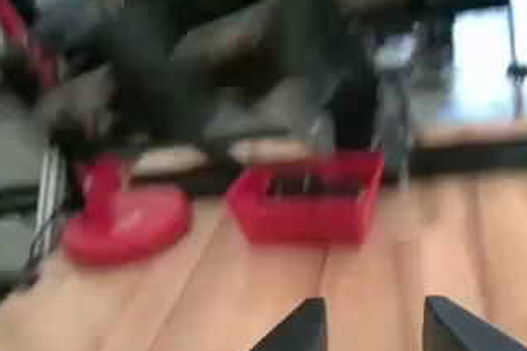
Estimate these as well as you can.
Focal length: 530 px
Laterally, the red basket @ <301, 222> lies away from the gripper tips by 1.4 in to the left.
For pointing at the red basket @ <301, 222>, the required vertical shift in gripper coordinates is down.
